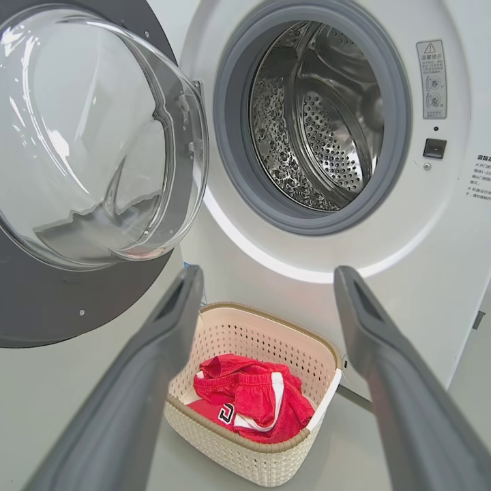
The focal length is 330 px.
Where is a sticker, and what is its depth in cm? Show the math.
Pixel: (432, 65)
Endpoints: (429, 40), (437, 118)
Apparent size = √((437 - 429)² + (118 - 40)²) = 78 px
Actual size ≈ 7.5 cm
Depth = focal length · actual size / apparent size = 330 · 7.5 / 78 = 31.7 cm
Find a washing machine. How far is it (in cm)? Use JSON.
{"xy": [38, 154], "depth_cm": 28.6}
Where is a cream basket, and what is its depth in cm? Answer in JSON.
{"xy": [241, 331], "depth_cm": 60.9}
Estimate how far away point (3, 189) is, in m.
0.278
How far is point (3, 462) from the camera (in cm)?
50.1
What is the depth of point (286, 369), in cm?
54.3
